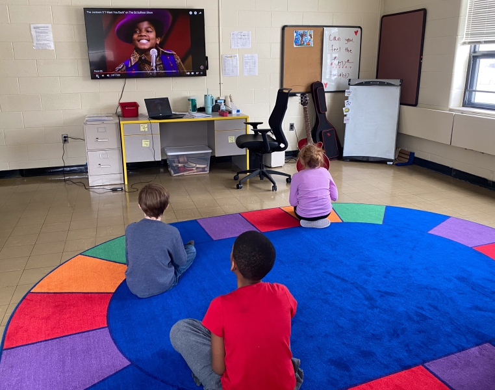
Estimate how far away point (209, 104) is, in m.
5.637
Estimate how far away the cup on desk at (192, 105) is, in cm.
568.4
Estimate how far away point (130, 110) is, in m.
5.320
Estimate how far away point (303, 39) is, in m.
6.078
